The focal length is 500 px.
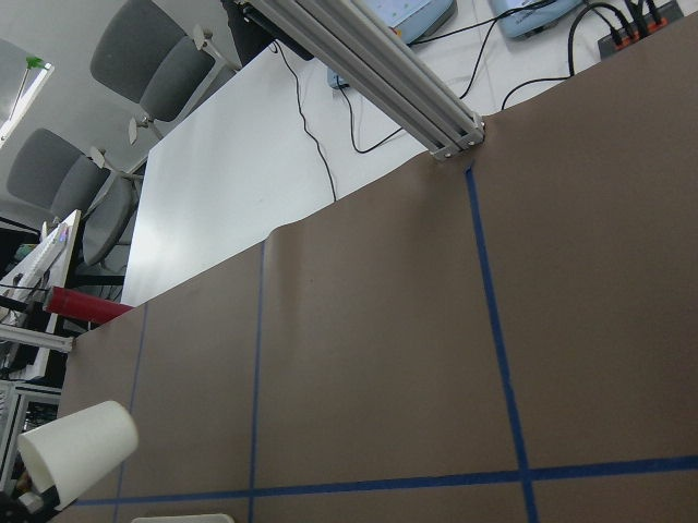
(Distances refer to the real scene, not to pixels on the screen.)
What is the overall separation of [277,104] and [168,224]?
47.9cm

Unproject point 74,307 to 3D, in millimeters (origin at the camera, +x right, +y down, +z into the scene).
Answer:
(-667, 116, 1220)

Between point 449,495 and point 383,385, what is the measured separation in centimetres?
14.3

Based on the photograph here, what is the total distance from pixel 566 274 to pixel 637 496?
7.78 inches

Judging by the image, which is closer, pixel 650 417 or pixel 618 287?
pixel 650 417

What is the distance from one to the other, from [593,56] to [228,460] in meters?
0.761

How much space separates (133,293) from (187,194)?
32.1 centimetres

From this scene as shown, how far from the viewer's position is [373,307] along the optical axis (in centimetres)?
64.8

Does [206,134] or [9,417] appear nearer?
[206,134]

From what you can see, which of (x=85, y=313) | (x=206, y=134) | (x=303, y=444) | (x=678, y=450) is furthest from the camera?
(x=206, y=134)

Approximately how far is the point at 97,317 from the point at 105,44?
1.477 metres

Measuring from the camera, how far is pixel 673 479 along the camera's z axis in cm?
38.2

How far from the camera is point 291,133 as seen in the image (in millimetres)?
1119

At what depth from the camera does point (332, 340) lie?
0.680 m

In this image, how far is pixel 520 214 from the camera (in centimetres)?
54.5

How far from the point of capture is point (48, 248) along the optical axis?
6.904 ft

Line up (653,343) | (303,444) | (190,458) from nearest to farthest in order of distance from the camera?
(653,343), (303,444), (190,458)

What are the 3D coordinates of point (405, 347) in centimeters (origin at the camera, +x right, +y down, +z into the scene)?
(6.5, 10.3, 59.5)

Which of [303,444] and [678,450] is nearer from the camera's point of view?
[678,450]

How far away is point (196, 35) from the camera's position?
2149 mm

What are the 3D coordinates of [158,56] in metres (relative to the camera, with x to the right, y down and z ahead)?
(-0.861, -0.917, 2.265)

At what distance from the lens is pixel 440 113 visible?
56.3cm

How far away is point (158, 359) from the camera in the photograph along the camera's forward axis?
39.04 inches
